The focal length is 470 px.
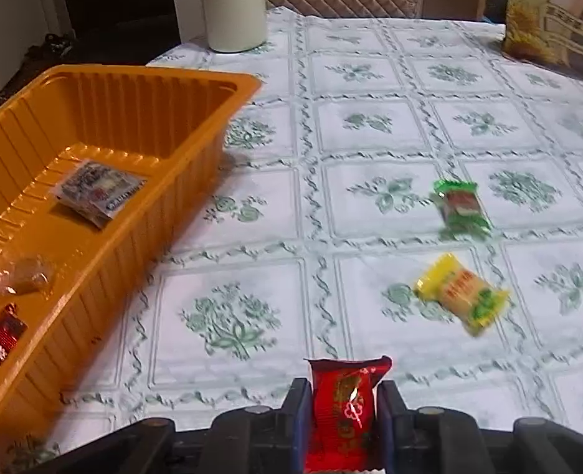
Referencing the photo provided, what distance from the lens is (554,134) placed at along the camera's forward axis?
34.4 centimetres

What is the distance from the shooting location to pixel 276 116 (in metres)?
0.373

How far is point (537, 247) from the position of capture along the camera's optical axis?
0.849 feet

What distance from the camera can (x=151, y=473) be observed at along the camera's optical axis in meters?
0.075

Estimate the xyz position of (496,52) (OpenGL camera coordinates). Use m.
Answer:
(0.223, 0.214, -0.459)

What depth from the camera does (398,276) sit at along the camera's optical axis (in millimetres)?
252

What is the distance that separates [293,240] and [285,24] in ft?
1.186

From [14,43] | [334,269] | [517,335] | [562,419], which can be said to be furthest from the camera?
[14,43]

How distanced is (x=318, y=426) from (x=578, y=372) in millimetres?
159

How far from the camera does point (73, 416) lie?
0.206m

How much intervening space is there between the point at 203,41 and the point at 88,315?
0.392 metres

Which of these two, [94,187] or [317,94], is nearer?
[94,187]

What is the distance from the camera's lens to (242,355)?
0.738 ft

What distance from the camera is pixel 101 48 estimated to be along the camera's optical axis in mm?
2470

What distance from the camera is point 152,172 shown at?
0.333 meters

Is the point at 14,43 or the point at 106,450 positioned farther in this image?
the point at 14,43

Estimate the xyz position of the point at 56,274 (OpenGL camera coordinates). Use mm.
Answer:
(-149, -21, -266)

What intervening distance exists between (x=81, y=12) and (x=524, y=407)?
326.7 cm

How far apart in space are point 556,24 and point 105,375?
50.3 cm

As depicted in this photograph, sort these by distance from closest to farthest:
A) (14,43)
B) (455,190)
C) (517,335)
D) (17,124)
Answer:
1. (517,335)
2. (455,190)
3. (17,124)
4. (14,43)

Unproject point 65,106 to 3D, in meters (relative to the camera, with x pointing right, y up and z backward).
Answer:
(-0.195, 0.113, -0.354)

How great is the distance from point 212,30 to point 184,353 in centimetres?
36.9

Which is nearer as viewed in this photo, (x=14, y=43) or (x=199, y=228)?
(x=199, y=228)
